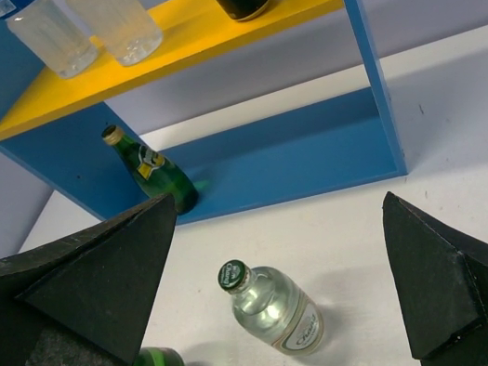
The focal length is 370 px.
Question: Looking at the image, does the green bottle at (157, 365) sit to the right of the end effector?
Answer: no

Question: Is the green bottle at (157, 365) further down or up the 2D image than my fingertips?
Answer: down

